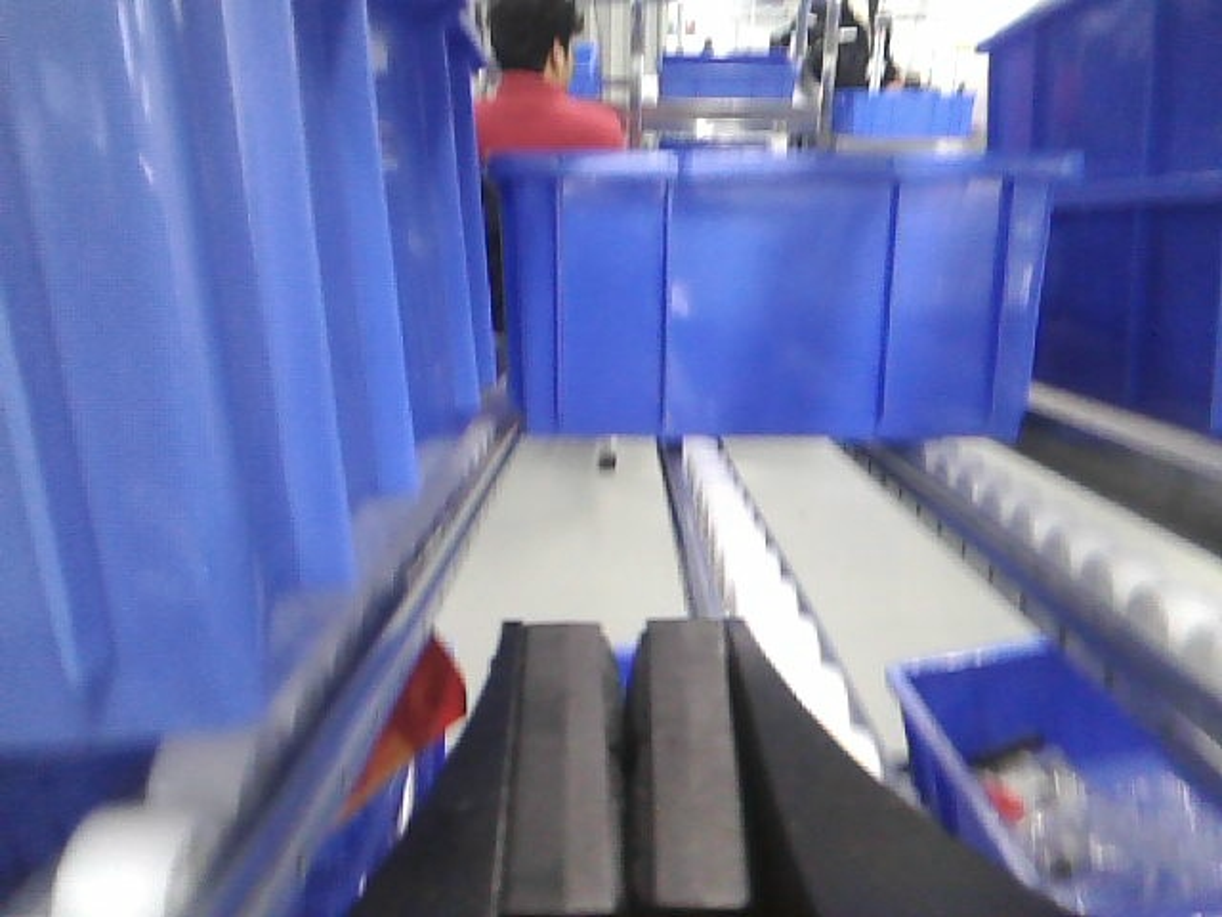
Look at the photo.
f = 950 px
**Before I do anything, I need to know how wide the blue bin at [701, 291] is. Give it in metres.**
Roughly 0.170 meters.

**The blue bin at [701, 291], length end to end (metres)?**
It comes to about 0.326 meters.

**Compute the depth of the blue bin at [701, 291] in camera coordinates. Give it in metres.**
That's 0.584 meters.

